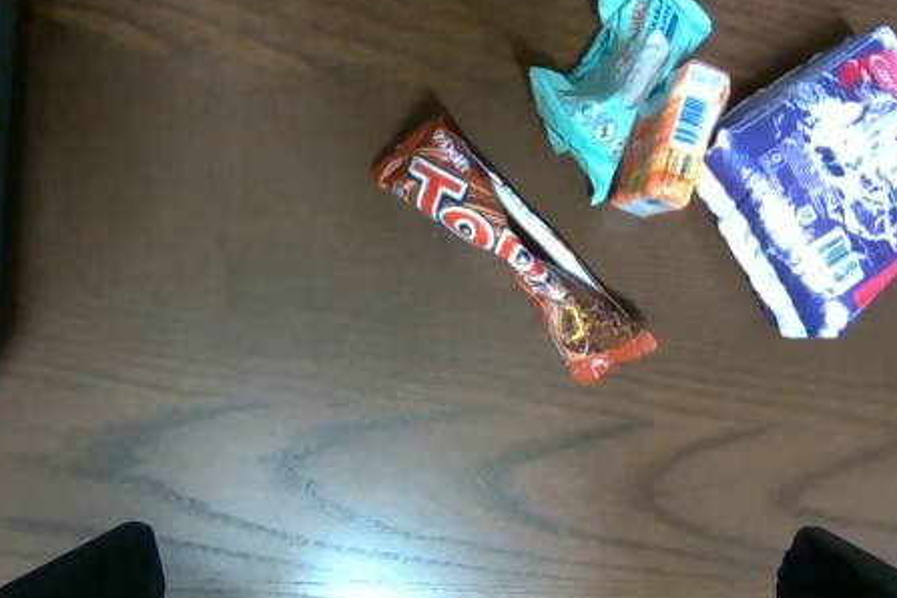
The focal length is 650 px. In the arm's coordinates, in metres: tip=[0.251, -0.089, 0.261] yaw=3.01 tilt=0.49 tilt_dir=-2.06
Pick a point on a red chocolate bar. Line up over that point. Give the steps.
Red chocolate bar: at (516, 253)
Going straight down, the gripper lands at: (372, 393)
Error right in the picture ≈ 0.074 m
Error up in the picture ≈ 0.076 m
Picture right, in the arm's axes = (cos(yaw), sin(yaw)) = (cos(3.01), sin(3.01)) = (-0.991, 0.131)
Picture up, in the arm's axes = (-sin(yaw), cos(yaw)) = (-0.131, -0.991)
Move = error right * picture right + error up * picture up = 0.074 * (-0.991, 0.131) + 0.076 * (-0.131, -0.991) = (-0.083, -0.066) m
New position = tip + move = (0.251, -0.089) + (-0.083, -0.066) = (0.168, -0.155) m
Length of the move = sqrt((-0.083)^2 + (-0.066)^2) = 0.106 m
Lined up already (within 0.02 m)? 0.106 >= 0.02, so no
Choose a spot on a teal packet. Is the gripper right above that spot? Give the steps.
Teal packet: at (621, 79)
Going straight down, the gripper lands at: (372, 393)
Error right in the picture ≈ 0.123 m
Error up in the picture ≈ 0.167 m
Picture right, in the arm's axes = (cos(yaw), sin(yaw)) = (cos(3.01), sin(3.01)) = (-0.991, 0.131)
Picture up, in the arm's axes = (-sin(yaw), cos(yaw)) = (-0.131, -0.991)
Move = error right * picture right + error up * picture up = 0.123 * (-0.991, 0.131) + 0.167 * (-0.131, -0.991) = (-0.144, -0.149) m
New position = tip + move = (0.251, -0.089) + (-0.144, -0.149) = (0.107, -0.238) m
Length of the move = sqrt((-0.144)^2 + (-0.149)^2) = 0.207 m
Lined up (within 0.02 m)? 0.207 >= 0.02, so no
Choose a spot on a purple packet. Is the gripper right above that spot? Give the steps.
Purple packet: at (843, 179)
Going straight down, the gripper lands at: (372, 393)
Error right in the picture ≈ 0.236 m
Error up in the picture ≈ 0.116 m
Picture right, in the arm's axes = (cos(yaw), sin(yaw)) = (cos(3.01), sin(3.01)) = (-0.991, 0.131)
Picture up, in the arm's axes = (-sin(yaw), cos(yaw)) = (-0.131, -0.991)
Move = error right * picture right + error up * picture up = 0.236 * (-0.991, 0.131) + 0.116 * (-0.131, -0.991) = (-0.249, -0.084) m
New position = tip + move = (0.251, -0.089) + (-0.249, -0.084) = (0.002, -0.173) m
Length of the move = sqrt((-0.249)^2 + (-0.084)^2) = 0.263 m
Lined up (within 0.02 m)? 0.263 >= 0.02, so no
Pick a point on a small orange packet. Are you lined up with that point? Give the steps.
Small orange packet: at (673, 135)
Going straight down, the gripper lands at: (372, 393)
Error right in the picture ≈ 0.146 m
Error up in the picture ≈ 0.136 m
Picture right, in the arm's axes = (cos(yaw), sin(yaw)) = (cos(3.01), sin(3.01)) = (-0.991, 0.131)
Picture up, in the arm's axes = (-sin(yaw), cos(yaw)) = (-0.131, -0.991)
Move = error right * picture right + error up * picture up = 0.146 * (-0.991, 0.131) + 0.136 * (-0.131, -0.991) = (-0.163, -0.116) m
New position = tip + move = (0.251, -0.089) + (-0.163, -0.116) = (0.088, -0.205) m
Length of the move = sqrt((-0.163)^2 + (-0.116)^2) = 0.200 m
Lined up (within 0.02 m)? 0.200 >= 0.02, so no
